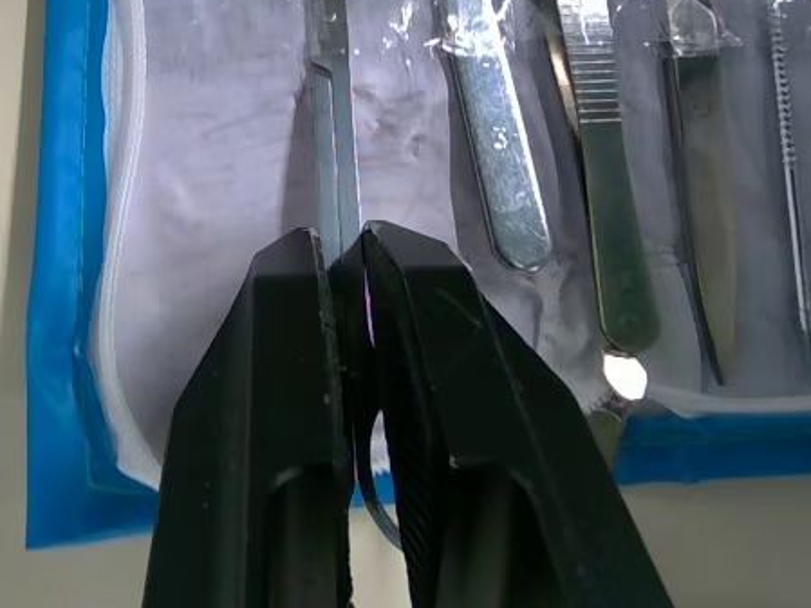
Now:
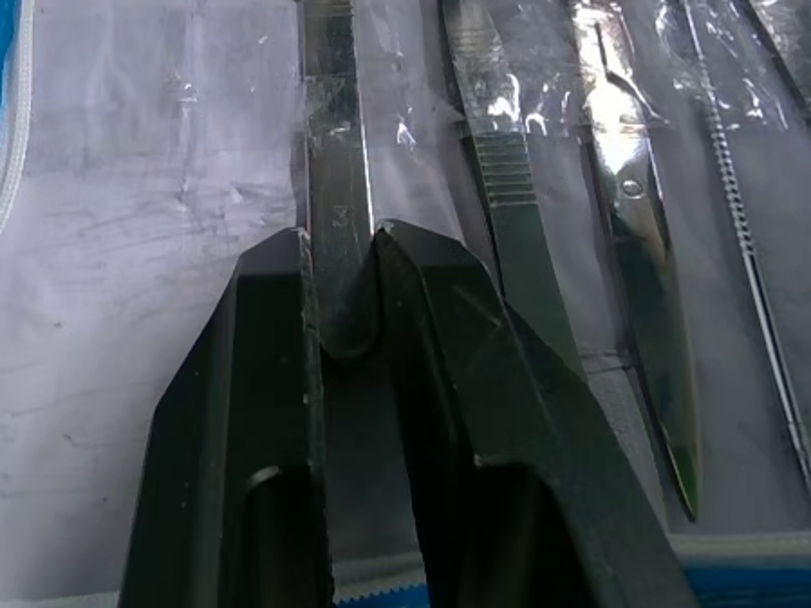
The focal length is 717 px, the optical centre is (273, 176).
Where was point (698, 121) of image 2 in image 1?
[762, 40]
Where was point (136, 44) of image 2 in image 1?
out of view
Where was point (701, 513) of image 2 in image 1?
[728, 379]
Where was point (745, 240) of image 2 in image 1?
[788, 156]
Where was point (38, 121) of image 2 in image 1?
[147, 18]
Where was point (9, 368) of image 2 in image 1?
[160, 265]
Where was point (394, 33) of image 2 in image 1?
out of view
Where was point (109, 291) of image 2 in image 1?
[240, 194]
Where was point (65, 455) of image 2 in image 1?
hidden
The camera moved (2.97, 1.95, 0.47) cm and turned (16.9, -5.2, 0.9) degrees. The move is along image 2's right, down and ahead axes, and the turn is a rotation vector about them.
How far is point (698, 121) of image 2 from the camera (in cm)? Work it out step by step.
Same point in image 1: (762, 40)
Lens distortion: too large to triangulate
Depth ~ 11.5 cm
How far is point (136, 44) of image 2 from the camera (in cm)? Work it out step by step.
Same point in image 1: out of view, so can't triangulate
Depth ~ 13.0 cm
